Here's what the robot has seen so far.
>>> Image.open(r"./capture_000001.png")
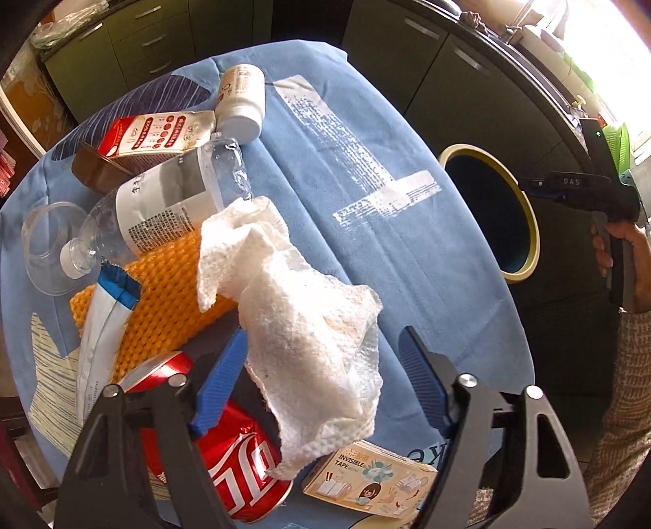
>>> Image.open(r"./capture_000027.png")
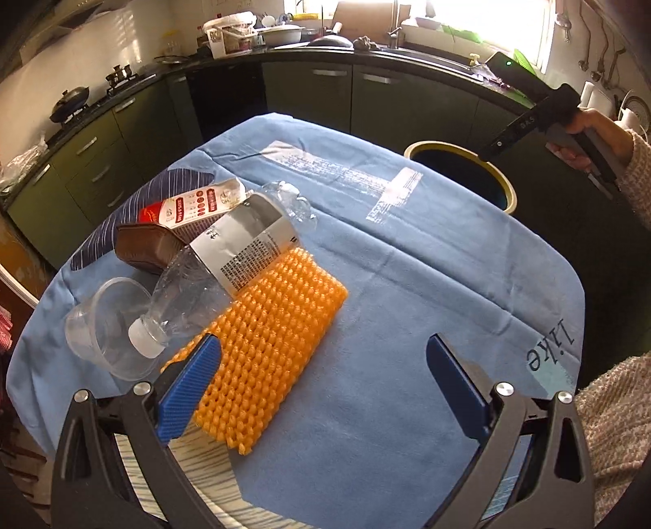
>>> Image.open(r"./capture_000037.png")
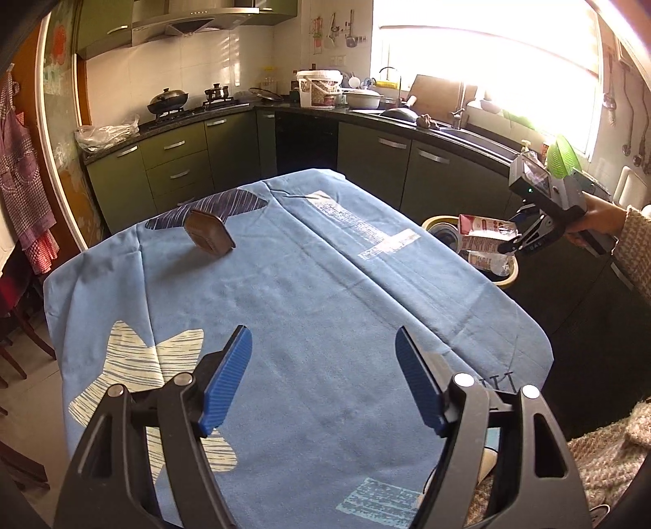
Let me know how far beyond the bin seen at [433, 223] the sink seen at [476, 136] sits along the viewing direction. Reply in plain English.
Roughly 38.8 cm.

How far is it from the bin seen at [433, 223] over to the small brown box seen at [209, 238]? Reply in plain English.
Around 45.4 cm.

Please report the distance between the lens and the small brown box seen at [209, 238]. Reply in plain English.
I'd estimate 30.7 cm.

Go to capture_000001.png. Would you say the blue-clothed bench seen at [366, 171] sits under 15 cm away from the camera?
no

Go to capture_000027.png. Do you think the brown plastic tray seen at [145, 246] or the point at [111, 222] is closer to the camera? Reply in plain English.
The brown plastic tray seen at [145, 246] is nearer.

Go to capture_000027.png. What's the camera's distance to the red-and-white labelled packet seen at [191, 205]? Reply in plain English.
Looks like 22.0 cm.

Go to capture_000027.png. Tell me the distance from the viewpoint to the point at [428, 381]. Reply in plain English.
Maybe 16.0 cm.

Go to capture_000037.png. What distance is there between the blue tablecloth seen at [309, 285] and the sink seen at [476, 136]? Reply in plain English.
About 116.0 cm, straight-line.

